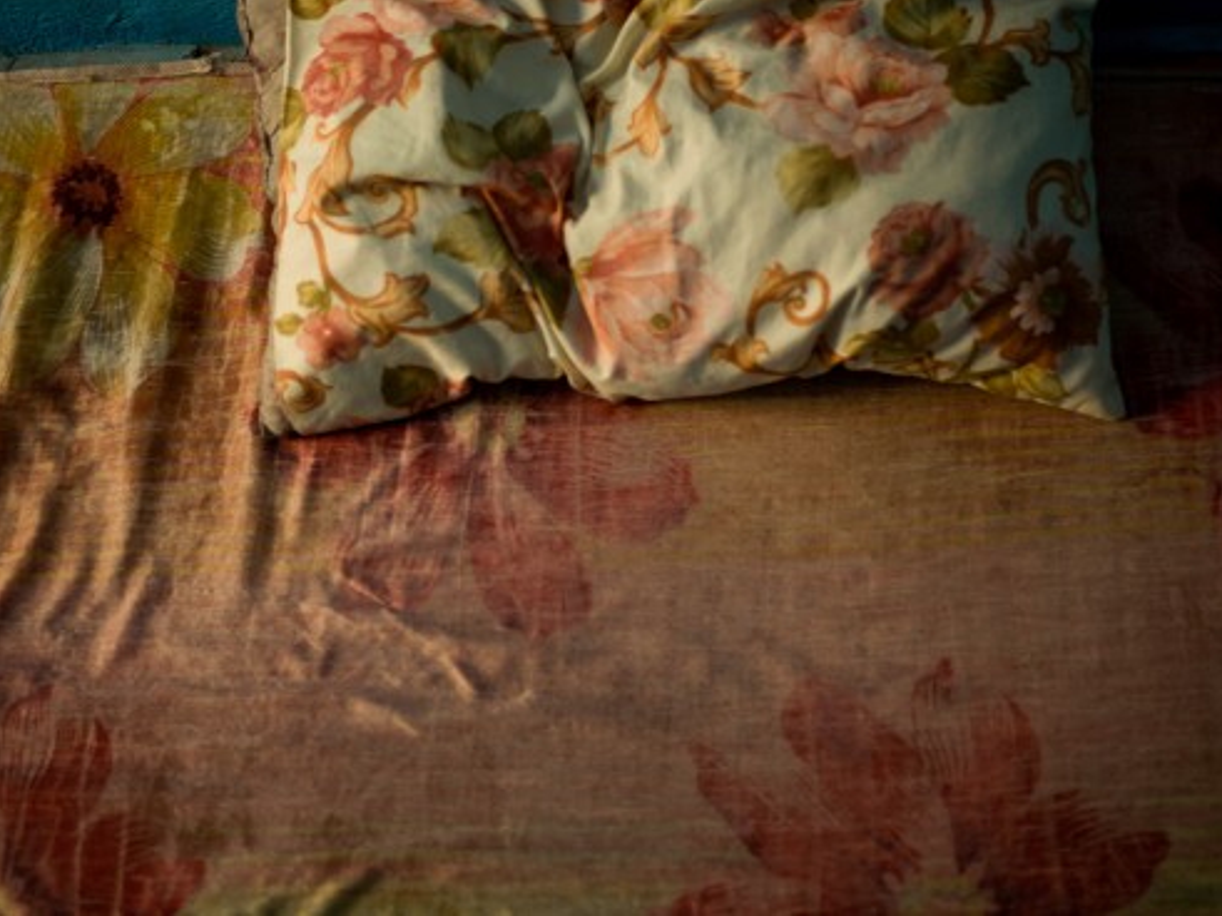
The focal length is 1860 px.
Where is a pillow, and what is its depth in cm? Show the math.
Position in the image: (690, 140)
Edges: (272, 177), (1086, 110)
Size in the image = √((1086 - 272)² + (177 - 110)²) = 817 px
True size ≈ 58.0 cm
Distance from the camera = focal length · true size / size in the image = 1860 · 58.0 / 817 = 132.0 cm
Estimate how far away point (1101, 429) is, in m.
1.33
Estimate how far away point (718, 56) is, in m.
1.31
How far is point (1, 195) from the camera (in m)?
1.53
